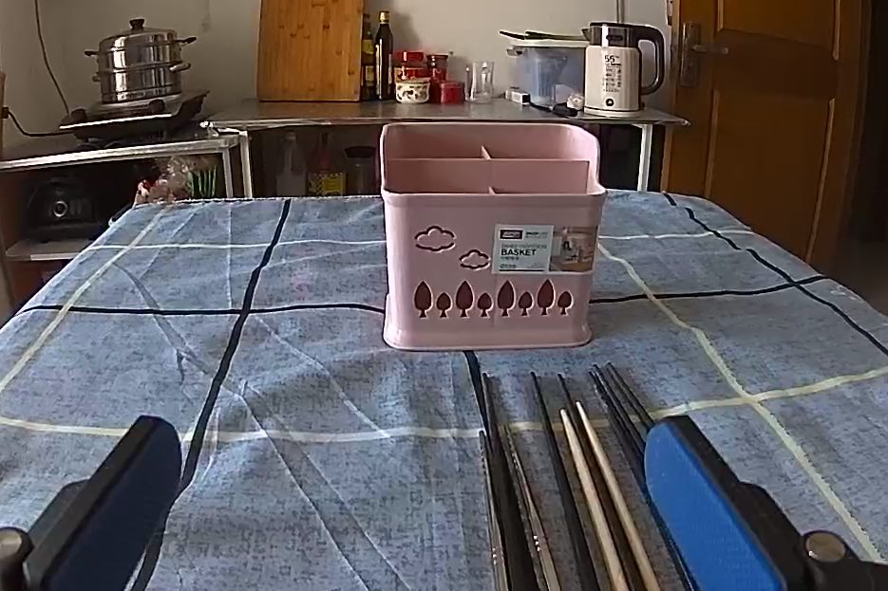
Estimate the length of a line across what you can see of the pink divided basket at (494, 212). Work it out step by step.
Real size ≈ 13.6 cm
Edges: (387, 237), (597, 233)
Size in pixels = sqrt((597 - 387)^2 + (237 - 233)^2) = 210 px
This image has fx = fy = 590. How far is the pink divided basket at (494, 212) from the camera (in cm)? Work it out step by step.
Depth = focal length * real size / size in pixels = 590 * 13.6 / 210 = 38.2 cm
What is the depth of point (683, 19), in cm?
136.1
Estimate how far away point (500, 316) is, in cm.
39.0
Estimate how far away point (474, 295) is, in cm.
38.5
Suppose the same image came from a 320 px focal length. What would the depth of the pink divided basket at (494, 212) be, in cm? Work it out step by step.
Depth = focal length * real size / size in pixels = 320 * 13.6 / 210 = 20.7 cm
